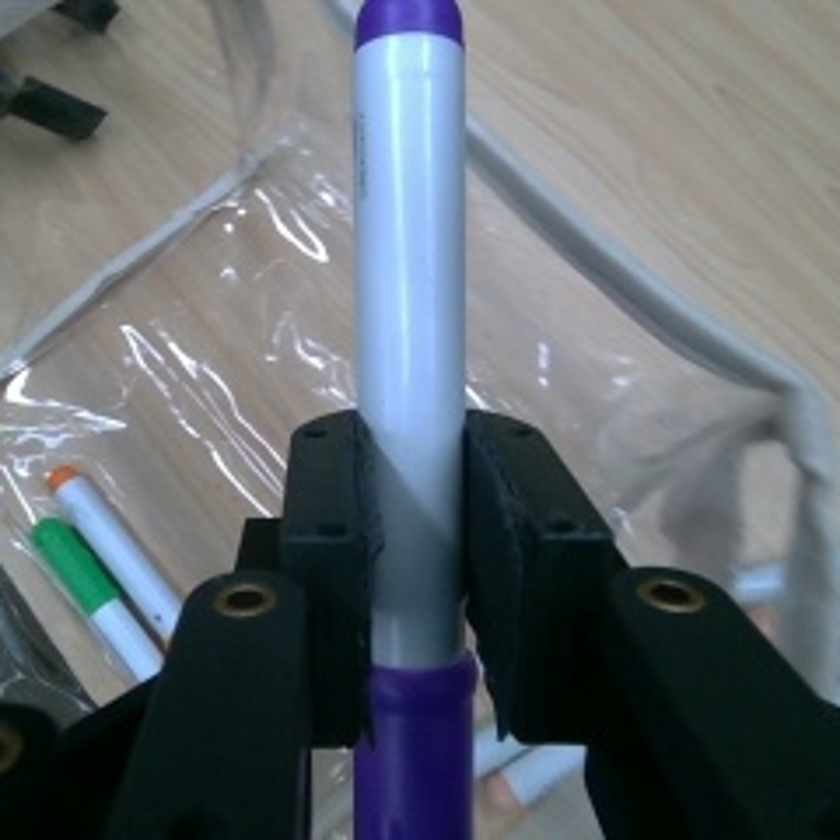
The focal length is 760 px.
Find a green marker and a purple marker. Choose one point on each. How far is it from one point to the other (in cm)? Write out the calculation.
Green marker: pixel (61, 544), depth ≈ 31.4 cm
Purple marker: pixel (411, 796), depth ≈ 10.8 cm
Offset across the image ≈ 12.7 cm
Depth offset = 31.4 − 10.8 = 20.6 cm
Straight-line distance = √(offset across the image² + depth offset²) = √(12.7² + 20.6²) = 24.2 cm
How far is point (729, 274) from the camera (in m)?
0.357
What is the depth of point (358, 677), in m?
0.080
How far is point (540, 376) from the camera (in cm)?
34.6
